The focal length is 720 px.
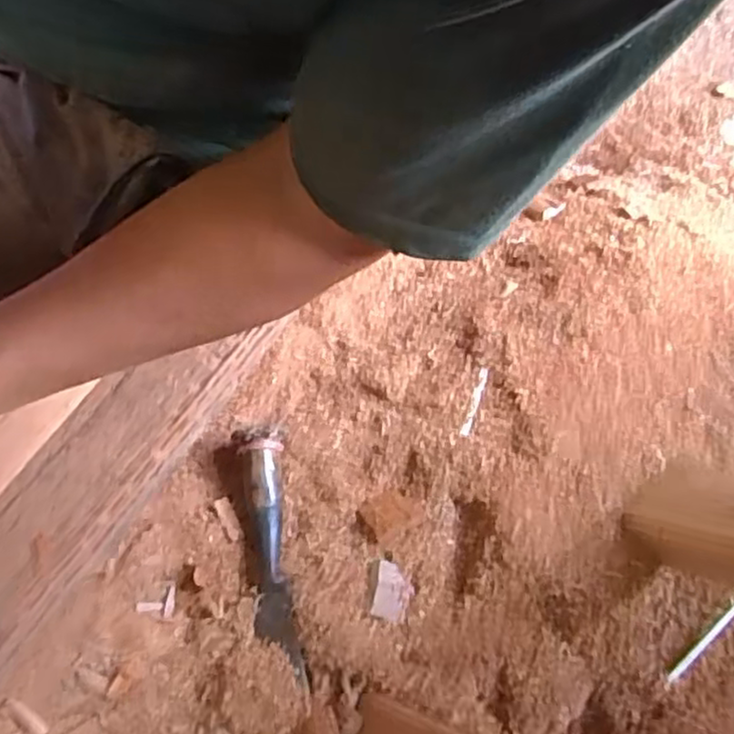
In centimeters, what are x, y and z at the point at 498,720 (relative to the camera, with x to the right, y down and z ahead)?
(11.2, 30.0, 62.6)

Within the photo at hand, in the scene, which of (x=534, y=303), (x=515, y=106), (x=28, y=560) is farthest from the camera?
(x=534, y=303)

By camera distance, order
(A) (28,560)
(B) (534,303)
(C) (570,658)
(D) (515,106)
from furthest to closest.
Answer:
(B) (534,303)
(C) (570,658)
(A) (28,560)
(D) (515,106)

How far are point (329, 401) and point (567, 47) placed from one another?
22.56 inches

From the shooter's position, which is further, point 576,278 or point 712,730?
point 576,278

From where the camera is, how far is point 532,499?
69.4 cm

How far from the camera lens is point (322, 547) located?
0.687 metres

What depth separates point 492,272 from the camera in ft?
2.805

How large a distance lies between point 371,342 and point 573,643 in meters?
0.355

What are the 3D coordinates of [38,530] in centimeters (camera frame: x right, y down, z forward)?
(-25.2, 12.6, 56.5)

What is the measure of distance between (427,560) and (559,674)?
0.485 feet

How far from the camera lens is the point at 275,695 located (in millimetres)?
616

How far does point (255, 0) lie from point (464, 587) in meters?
0.565

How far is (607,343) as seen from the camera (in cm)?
79.2

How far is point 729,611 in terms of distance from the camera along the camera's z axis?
2.134ft

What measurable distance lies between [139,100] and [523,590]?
52.0 centimetres

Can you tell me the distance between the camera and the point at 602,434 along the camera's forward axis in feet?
2.436

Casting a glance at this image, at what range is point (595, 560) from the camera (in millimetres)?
676

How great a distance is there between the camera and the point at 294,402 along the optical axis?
750mm

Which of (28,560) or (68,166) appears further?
(28,560)

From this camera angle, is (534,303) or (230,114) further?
(534,303)

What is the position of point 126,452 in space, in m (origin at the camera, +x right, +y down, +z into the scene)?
(-0.195, 0.070, 0.595)

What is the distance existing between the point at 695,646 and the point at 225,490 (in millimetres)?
450
